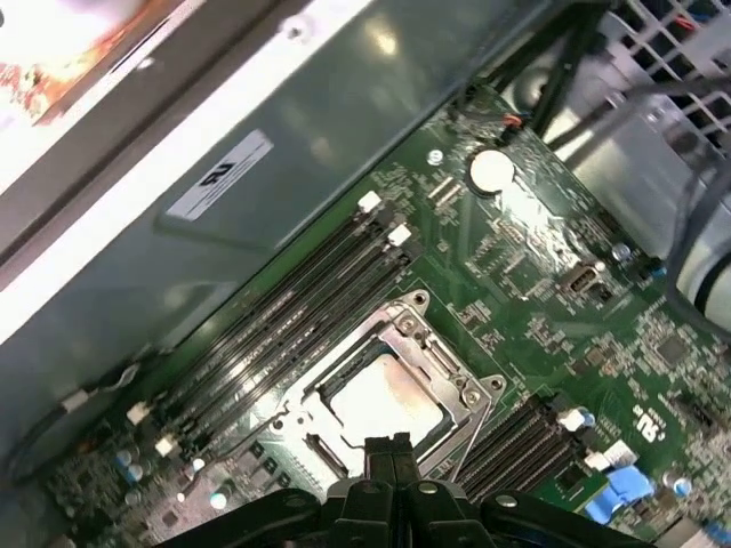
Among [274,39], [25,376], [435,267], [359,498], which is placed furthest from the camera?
[435,267]

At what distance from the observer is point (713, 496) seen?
0.22 metres

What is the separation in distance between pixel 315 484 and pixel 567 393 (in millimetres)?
131

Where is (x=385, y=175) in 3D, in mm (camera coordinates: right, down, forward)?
(11, -51, 223)

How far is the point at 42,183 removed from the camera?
7.5cm

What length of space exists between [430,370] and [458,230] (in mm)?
69

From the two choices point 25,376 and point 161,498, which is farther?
point 161,498

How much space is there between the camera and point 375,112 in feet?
0.54

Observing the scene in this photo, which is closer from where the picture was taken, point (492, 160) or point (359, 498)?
point (359, 498)

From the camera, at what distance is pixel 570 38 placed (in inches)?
8.96

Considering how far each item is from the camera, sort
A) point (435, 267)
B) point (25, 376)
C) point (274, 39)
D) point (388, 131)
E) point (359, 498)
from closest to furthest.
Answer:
1. point (274, 39)
2. point (359, 498)
3. point (25, 376)
4. point (388, 131)
5. point (435, 267)

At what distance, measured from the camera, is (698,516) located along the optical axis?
0.22m

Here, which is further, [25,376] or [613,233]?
[613,233]

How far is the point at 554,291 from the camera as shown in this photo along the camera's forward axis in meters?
0.22

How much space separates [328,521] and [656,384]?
0.19m

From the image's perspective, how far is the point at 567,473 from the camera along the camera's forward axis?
0.680ft

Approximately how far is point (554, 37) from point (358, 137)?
0.452ft

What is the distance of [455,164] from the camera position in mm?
222

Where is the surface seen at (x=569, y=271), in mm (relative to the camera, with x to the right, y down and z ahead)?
(100, -4, 219)

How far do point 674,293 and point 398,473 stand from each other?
158 mm

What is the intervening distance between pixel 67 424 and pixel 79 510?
6.2cm

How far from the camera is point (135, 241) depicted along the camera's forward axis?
0.11 metres

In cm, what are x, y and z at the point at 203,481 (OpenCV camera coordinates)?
(-8.0, 10.2, 22.6)
